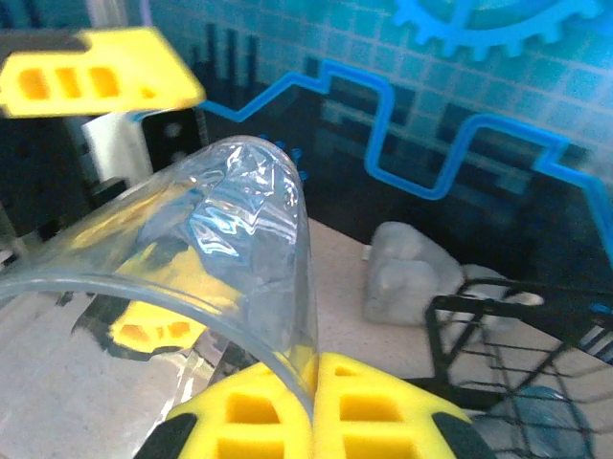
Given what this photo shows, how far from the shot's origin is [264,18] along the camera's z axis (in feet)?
1.818

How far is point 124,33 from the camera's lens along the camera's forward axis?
0.130 m

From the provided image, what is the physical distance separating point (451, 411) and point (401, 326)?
1.752ft

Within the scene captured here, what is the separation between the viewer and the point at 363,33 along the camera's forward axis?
0.493 meters

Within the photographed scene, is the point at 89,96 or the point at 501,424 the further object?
the point at 501,424

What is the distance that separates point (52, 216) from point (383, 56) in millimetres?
453

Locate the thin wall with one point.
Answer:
[225,240]

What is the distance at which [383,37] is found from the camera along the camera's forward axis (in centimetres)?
48.3

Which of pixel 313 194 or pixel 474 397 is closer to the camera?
pixel 474 397

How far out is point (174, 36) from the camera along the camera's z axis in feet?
2.171

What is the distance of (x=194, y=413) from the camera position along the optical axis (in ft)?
0.207

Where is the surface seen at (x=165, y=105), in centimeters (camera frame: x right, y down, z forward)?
(-5.1, -4.5, 13.2)

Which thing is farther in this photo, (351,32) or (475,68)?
(351,32)

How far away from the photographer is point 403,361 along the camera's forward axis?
1.737 feet

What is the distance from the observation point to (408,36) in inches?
18.38

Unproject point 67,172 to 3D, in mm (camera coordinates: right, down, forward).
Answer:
(-114, -29, 176)

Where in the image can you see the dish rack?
(522, 367)

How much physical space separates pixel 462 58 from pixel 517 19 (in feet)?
0.217

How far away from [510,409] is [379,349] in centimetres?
21.5
